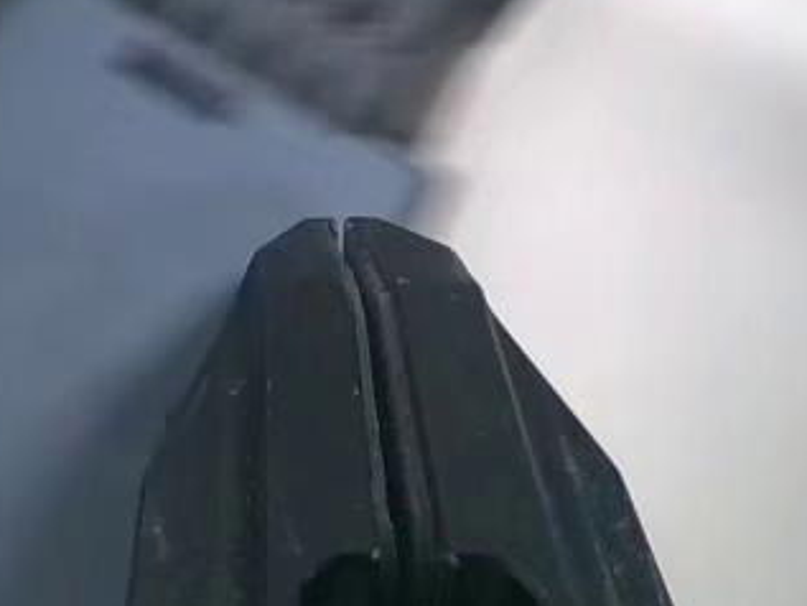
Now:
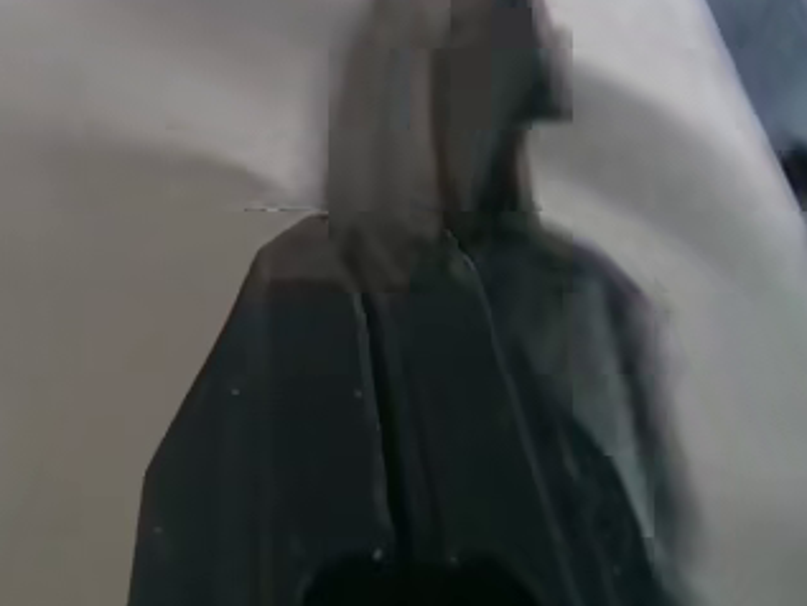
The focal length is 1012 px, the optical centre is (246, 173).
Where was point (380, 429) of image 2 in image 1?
on the gripper
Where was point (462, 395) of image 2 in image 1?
on the gripper
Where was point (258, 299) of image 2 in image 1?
on the gripper
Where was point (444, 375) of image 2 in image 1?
on the gripper
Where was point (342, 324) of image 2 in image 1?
on the gripper
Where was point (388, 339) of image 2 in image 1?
on the gripper
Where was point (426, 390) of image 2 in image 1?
on the gripper
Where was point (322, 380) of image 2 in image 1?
on the gripper
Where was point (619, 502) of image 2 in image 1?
on the gripper
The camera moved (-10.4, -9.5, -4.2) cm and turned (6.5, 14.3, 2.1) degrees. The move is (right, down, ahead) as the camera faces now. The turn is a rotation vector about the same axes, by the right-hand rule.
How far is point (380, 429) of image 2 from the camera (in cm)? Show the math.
In image 1: it moves with the camera, so can't triangulate
Depth by eye ≈ 6.3 cm
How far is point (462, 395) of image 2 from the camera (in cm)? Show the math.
In image 1: it moves with the camera, so can't triangulate
Depth by eye ≈ 6.3 cm
